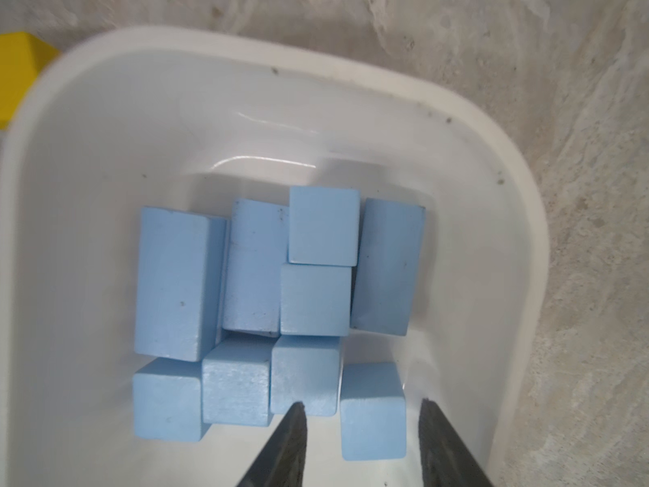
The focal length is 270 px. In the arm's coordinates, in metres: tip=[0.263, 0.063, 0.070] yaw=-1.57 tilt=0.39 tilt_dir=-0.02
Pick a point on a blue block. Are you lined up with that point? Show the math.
Blue block: pixel (372, 404)
Going straight down, the gripper lands at: (363, 347)
Error right in the picture ≈ 0.004 m
Error up in the picture ≈ -0.013 m
Picture right, in the arm's axes = (cos(yaw), sin(yaw)) = (cos(-1.57), sin(-1.57)) = (0.001, -1.000)
Picture up, in the arm's axes = (-sin(yaw), cos(yaw)) = (1.000, 0.001)
Move = error right × picture right + error up × picture up = 0.004 × (0.001, -1.000) + (-0.013) × (1.000, 0.001) = (-0.013, -0.004) m
Target = tip + move = (0.263, 0.063) + (-0.013, -0.004) = (0.250, 0.059) m
Length of the move = √((-0.013)² + (-0.004)²) = 0.014 m
Lined up (within 0.02 m)? 0.014 < 0.02, so yes
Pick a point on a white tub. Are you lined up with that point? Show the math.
White tub: pixel (178, 119)
Going straight down, the gripper lands at: (363, 347)
Error right in the picture ≈ -0.075 m
Error up in the picture ≈ 0.100 m
Picture right, in the arm's axes = (cos(yaw), sin(yaw)) = (cos(-1.57), sin(-1.57)) = (0.001, -1.000)
Picture up, in the arm's axes = (-sin(yaw), cos(yaw)) = (1.000, 0.001)
Move = error right × picture right + error up × picture up = -0.075 × (0.001, -1.000) + 0.100 × (1.000, 0.001) = (0.100, 0.075) m
Target = tip + move = (0.263, 0.063) + (0.100, 0.075) = (0.363, 0.138) m
Length of the move = √(0.100² + 0.075²) = 0.125 m
Lined up (within 0.02 m)? 0.125 ≥ 0.02, so no
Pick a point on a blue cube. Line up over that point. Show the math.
Blue cube: pixel (167, 382)
Going straight down, the gripper lands at: (363, 347)
Error right in the picture ≈ -0.089 m
Error up in the picture ≈ -0.004 m
Picture right, in the arm's axes = (cos(yaw), sin(yaw)) = (cos(-1.57), sin(-1.57)) = (0.001, -1.000)
Picture up, in the arm's axes = (-sin(yaw), cos(yaw)) = (1.000, 0.001)
Move = error right × picture right + error up × picture up = -0.089 × (0.001, -1.000) + (-0.004) × (1.000, 0.001) = (-0.004, 0.089) m
Target = tip + move = (0.263, 0.063) + (-0.004, 0.089) = (0.259, 0.152) m
Length of the move = √((-0.004)² + 0.089²) = 0.089 m
Lined up before moving (within 0.02 m)? 0.089 ≥ 0.02, so no
